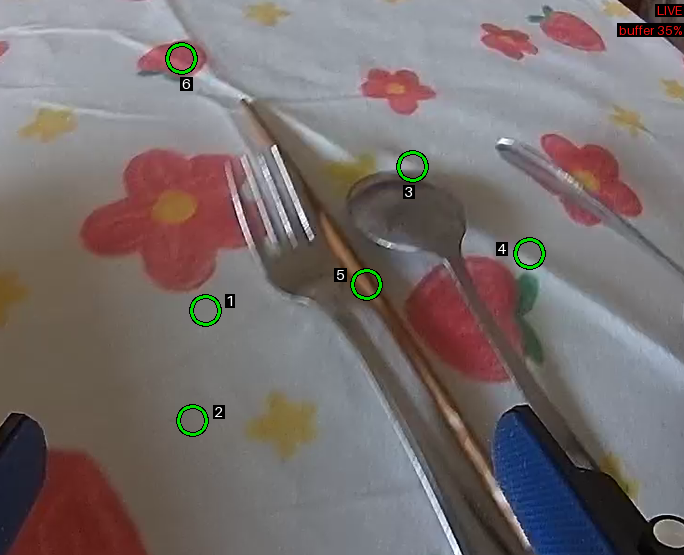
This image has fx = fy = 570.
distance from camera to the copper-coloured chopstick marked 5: 19.8 cm
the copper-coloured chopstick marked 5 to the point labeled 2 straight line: 7.5 cm
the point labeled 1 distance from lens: 18.7 cm
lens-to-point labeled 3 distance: 23.5 cm
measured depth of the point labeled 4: 21.7 cm
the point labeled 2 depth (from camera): 16.5 cm
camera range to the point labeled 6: 26.3 cm
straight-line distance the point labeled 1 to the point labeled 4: 12.5 cm
